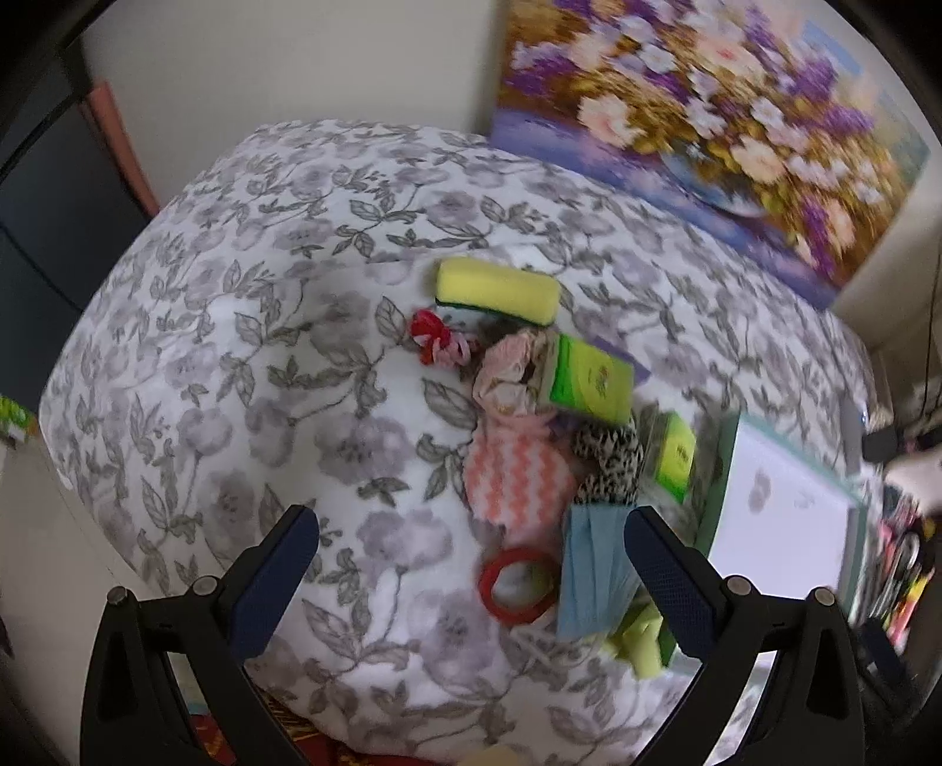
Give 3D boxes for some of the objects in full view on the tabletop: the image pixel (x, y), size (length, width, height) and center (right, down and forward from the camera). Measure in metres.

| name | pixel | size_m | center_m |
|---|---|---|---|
| red hair tie | [441, 346] | [0.057, 0.033, 0.023] | [-0.026, -0.030, 0.285] |

